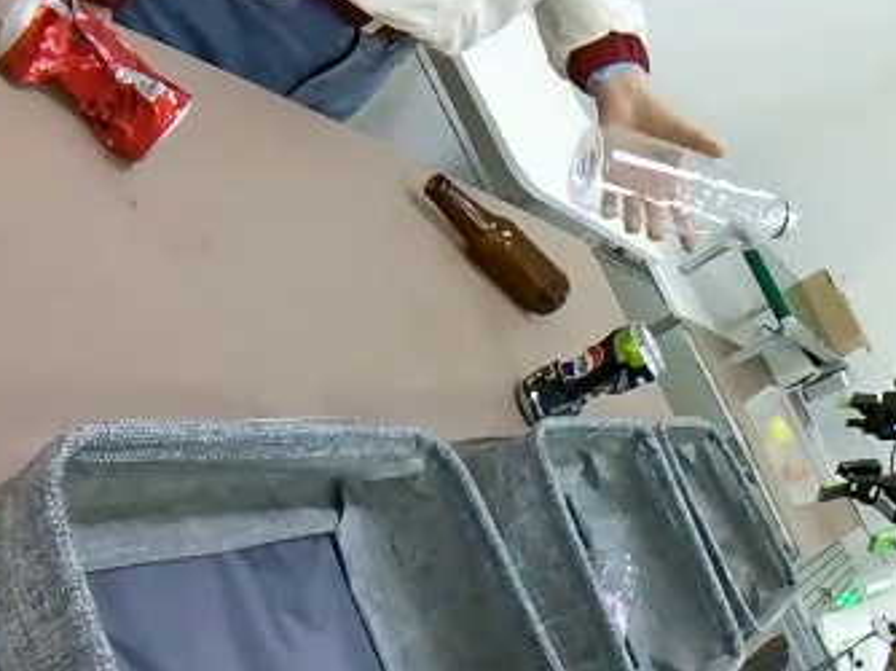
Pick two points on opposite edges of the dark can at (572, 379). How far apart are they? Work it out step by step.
True size ≈ 13.1 cm
Opposite edges: (519, 402), (655, 346)
Size in the image = √((655 − 519)² + (402 − 346)²) = 147 px
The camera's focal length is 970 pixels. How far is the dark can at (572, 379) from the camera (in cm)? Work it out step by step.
Distance = focal length × true size ÷ size in the image = 970 × 13.1 ÷ 147 = 86.4 cm
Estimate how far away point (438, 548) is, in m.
0.545
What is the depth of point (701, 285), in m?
2.476
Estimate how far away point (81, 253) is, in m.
0.472
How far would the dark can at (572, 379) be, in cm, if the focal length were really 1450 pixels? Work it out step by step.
Distance = focal length × true size ÷ size in the image = 1450 × 13.1 ÷ 147 = 129.2 cm
